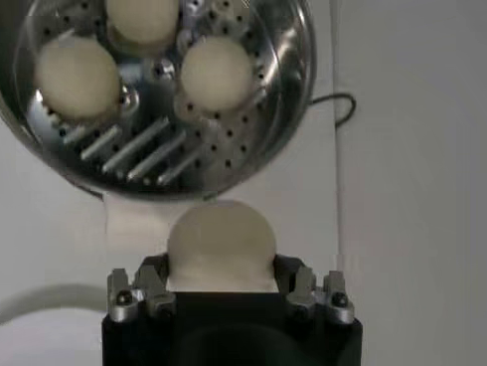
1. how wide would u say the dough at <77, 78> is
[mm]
Best guess: 75 mm.
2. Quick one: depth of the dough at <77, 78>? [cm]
Somewhere near 28.9 cm.
